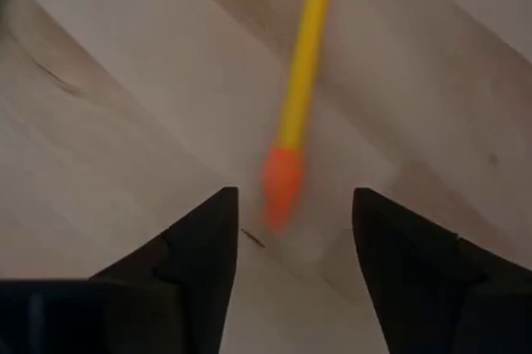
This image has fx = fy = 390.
Q: Which way should you move, and how far in each direction, so you point directly at the long yellow pencil?
A: left 0.006 meters and up 0.003 meters
